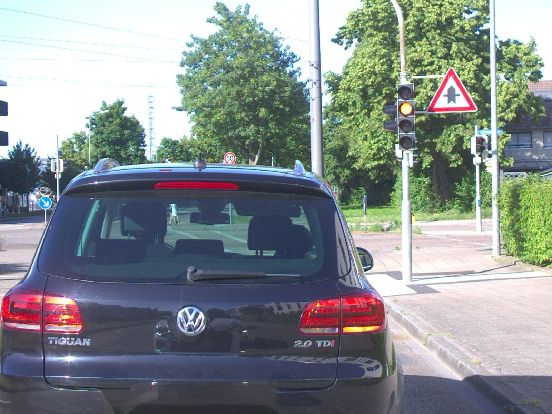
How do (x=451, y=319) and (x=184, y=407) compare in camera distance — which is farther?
(x=451, y=319)

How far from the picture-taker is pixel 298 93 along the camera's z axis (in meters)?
66.0

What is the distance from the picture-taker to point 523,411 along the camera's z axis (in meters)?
7.94

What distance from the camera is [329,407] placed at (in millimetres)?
4677

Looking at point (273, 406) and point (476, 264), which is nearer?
point (273, 406)

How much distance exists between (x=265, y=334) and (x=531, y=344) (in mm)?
7024

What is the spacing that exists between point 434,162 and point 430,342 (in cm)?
3781

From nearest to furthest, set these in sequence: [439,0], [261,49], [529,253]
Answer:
[529,253] < [439,0] < [261,49]

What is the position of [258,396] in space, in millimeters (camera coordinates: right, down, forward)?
(-68, 743, 4665)

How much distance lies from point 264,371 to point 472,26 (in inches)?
1815

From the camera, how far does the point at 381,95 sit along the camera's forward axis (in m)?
49.2

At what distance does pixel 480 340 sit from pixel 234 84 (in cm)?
5540

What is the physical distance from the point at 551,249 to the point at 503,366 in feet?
35.6

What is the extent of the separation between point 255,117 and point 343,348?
63.2 m

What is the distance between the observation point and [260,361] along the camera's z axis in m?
4.75

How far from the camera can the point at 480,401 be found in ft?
29.7

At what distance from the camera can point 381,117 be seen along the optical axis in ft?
164

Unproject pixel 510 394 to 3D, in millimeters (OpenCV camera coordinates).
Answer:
(1693, 1347, 8544)

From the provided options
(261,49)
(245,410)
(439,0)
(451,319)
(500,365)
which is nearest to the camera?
(245,410)

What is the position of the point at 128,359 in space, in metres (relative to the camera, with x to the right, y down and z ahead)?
(-0.59, 0.60, 4.69)

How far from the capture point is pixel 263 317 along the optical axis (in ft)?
15.4

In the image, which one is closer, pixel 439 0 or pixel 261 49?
pixel 439 0

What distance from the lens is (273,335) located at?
4668 mm
